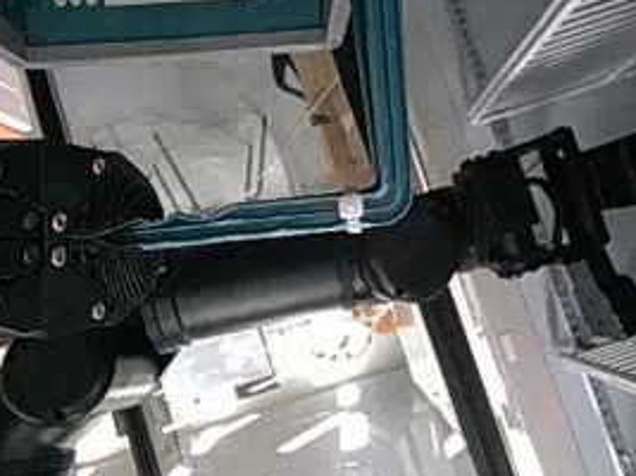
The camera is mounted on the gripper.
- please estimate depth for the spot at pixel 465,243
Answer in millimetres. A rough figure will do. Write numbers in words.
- Three hundred eighty-six millimetres.
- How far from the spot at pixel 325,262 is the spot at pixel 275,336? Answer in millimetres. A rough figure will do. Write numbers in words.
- Four hundred fifty-six millimetres.
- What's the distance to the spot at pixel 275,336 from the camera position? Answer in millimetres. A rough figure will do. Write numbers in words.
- Eight hundred three millimetres.
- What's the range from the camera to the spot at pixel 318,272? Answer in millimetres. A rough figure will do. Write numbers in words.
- Three hundred seventy-three millimetres.
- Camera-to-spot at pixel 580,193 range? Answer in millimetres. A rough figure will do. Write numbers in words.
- Four hundred five millimetres.
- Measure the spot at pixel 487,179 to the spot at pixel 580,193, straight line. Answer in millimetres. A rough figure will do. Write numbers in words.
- Seventy-six millimetres.
